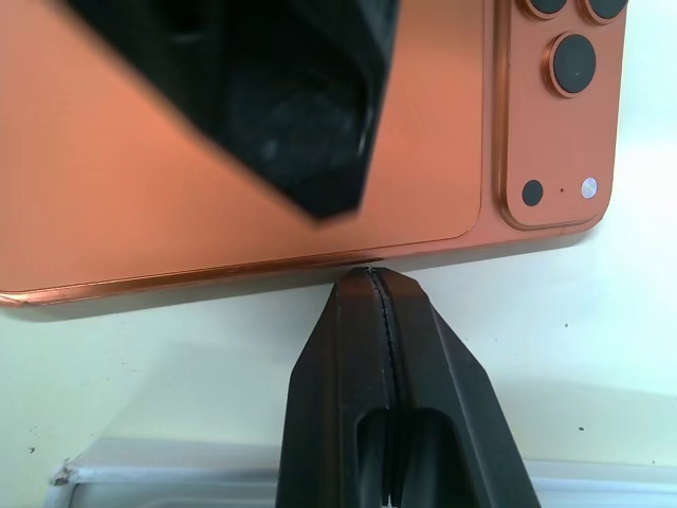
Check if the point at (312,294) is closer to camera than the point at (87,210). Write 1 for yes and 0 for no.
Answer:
0
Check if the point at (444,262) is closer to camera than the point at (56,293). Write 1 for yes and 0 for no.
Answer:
0
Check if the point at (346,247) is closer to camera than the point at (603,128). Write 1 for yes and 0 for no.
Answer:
1
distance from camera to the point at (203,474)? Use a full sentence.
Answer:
The camera is separated from the point at (203,474) by 9.1 centimetres.
